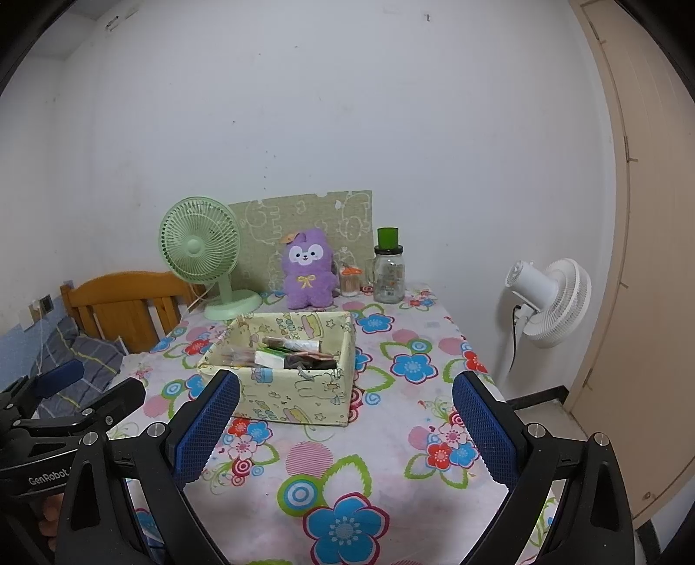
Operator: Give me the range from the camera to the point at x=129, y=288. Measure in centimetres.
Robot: About 77.2 cm.
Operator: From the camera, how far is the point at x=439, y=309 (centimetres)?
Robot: Roughly 62.6 cm from the viewpoint.
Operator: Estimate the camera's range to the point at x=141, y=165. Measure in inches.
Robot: Somewhere near 25.0 in.
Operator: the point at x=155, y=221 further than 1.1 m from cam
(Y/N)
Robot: N
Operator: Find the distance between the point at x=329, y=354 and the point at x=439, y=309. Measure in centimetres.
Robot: Roughly 32.1 cm in a straight line.
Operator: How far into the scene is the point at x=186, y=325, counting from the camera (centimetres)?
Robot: I'd say 62.6 cm.
